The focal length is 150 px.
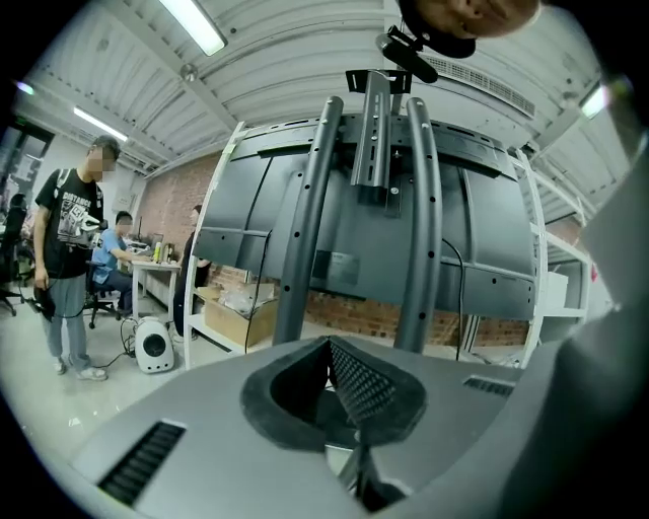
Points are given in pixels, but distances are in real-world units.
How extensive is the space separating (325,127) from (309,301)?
1185 millimetres

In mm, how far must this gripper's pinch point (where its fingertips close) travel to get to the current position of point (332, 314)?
1167

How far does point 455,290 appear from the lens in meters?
0.263

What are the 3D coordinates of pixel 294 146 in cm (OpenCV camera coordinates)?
(-7.9, -30.2, 34.4)

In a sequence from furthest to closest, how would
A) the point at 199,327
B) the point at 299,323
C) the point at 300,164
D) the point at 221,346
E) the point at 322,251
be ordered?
the point at 221,346 → the point at 199,327 → the point at 300,164 → the point at 322,251 → the point at 299,323

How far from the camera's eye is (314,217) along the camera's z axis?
0.839 feet

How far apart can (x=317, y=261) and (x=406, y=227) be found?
0.198 meters

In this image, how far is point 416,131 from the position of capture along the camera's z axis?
9.01 inches

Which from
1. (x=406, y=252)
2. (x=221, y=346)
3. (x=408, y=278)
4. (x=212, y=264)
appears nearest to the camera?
(x=408, y=278)

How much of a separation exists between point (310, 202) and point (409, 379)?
0.261m

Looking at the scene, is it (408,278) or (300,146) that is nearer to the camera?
(408,278)

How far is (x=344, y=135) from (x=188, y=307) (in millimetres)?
1141

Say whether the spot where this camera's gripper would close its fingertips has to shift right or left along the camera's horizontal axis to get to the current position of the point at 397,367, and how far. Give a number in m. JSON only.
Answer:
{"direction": "right", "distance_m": 0.027}

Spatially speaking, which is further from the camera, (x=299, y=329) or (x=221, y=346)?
(x=221, y=346)

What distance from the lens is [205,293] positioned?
743mm

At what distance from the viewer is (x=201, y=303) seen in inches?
59.13

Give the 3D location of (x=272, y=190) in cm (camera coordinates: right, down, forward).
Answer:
(-16.0, -21.7, 43.0)

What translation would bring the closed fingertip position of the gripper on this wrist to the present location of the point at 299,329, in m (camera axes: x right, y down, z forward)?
(-0.051, 0.065, 0.138)

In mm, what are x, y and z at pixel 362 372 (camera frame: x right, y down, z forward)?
(20, 59, 70)

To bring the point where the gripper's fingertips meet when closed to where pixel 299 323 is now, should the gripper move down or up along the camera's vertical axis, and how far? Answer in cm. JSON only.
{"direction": "down", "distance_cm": 5.3}

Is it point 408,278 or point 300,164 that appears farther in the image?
point 300,164

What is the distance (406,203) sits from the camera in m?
0.299

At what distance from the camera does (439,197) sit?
202 millimetres

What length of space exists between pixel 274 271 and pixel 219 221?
0.332m

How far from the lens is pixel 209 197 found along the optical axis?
30.17 inches

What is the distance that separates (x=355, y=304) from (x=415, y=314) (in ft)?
3.355

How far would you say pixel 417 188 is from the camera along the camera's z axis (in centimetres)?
22.3
